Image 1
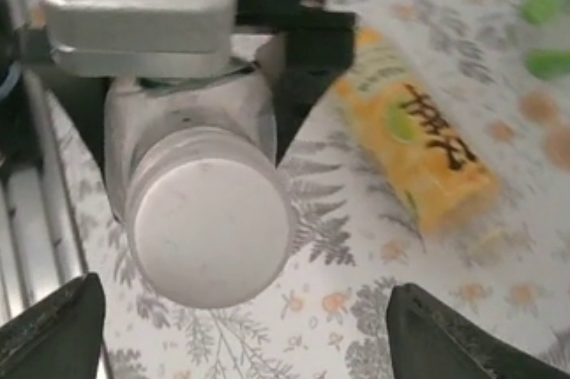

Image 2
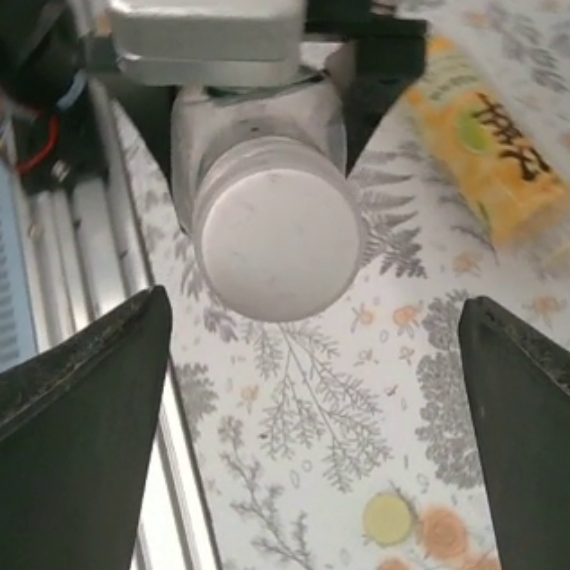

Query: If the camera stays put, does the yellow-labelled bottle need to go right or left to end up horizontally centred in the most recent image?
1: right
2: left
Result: 2: left
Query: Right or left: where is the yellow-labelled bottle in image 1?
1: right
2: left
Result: 1: right
